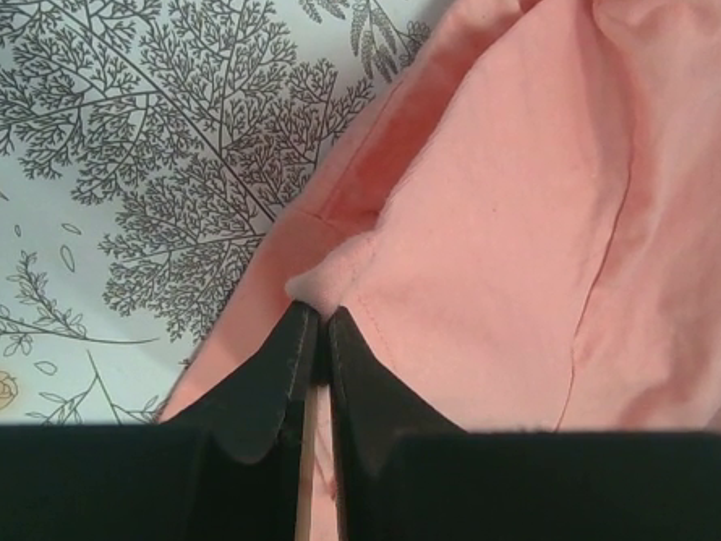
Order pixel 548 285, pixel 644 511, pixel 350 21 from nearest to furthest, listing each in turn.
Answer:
pixel 644 511
pixel 350 21
pixel 548 285

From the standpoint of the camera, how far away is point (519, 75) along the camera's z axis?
0.697 ft

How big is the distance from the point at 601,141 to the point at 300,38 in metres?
0.124

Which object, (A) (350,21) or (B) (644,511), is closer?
(B) (644,511)

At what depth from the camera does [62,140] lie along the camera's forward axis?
16.8cm

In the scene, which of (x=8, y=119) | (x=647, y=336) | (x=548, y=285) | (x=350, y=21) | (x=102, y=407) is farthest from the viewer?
(x=647, y=336)

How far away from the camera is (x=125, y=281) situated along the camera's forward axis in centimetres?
19.6

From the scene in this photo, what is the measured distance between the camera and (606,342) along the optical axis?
300 millimetres

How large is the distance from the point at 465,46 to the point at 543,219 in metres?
0.080

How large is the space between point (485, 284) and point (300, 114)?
0.099 meters

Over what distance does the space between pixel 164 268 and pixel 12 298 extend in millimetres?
45

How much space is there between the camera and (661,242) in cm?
27.6

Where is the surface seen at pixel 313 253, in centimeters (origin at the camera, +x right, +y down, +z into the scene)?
(-1.6, -0.6, 21.1)

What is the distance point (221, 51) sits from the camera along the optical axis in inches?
6.95

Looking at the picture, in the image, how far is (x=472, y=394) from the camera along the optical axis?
269 millimetres

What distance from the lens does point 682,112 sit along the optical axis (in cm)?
23.4

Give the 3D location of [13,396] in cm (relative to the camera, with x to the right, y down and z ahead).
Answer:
(-11.0, 4.0, 19.6)

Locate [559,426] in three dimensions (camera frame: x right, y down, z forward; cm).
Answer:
(9.5, 7.5, 31.4)

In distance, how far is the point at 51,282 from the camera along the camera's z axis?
18.5cm

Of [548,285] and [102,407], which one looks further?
[548,285]

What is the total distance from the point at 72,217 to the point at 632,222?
21.1 cm

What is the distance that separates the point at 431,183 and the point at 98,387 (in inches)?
5.11

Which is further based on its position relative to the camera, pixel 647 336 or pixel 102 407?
pixel 647 336
